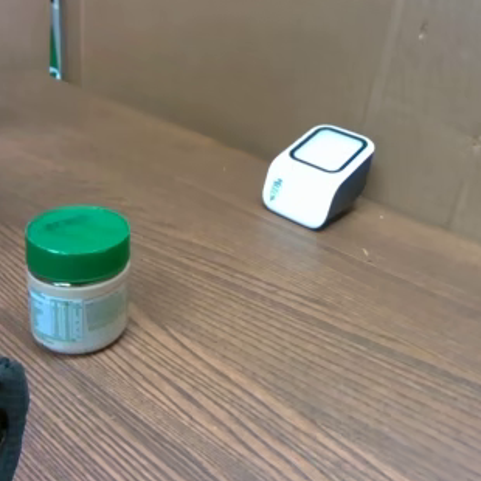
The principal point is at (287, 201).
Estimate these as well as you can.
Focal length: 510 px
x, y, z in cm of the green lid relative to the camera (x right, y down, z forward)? (-13.6, 2.1, 33.0)
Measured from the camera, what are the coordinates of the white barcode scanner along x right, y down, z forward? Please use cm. (3.4, -3.2, 56.8)
